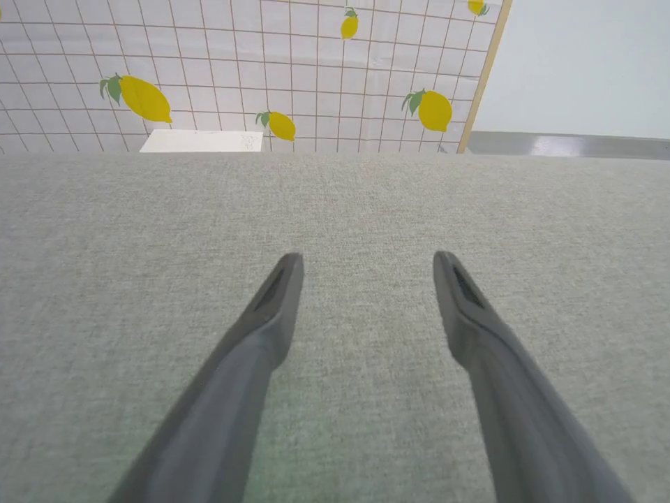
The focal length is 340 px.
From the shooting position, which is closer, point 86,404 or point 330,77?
point 86,404

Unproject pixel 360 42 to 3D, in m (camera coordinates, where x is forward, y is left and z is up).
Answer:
(0.639, -0.048, 0.401)

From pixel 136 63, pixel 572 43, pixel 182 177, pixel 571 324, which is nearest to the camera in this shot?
pixel 571 324

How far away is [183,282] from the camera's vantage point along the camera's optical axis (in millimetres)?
156

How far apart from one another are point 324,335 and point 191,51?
68.3 centimetres

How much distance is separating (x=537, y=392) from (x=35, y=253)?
211 millimetres

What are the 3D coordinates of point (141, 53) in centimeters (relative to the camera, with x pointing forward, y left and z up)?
(62.1, 35.3, 36.1)

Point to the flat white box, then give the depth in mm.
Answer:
(202,141), 702 mm

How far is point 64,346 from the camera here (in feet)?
0.430

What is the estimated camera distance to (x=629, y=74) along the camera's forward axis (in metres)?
0.905

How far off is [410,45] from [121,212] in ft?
2.134

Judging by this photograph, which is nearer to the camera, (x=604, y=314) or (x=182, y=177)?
(x=604, y=314)

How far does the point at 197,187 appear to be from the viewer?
0.710ft

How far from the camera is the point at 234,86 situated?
2.221 ft

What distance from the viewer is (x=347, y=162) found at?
0.823ft

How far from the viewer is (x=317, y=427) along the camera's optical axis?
0.371ft

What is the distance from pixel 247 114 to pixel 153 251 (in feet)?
2.049

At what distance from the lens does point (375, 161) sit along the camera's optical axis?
0.253 meters
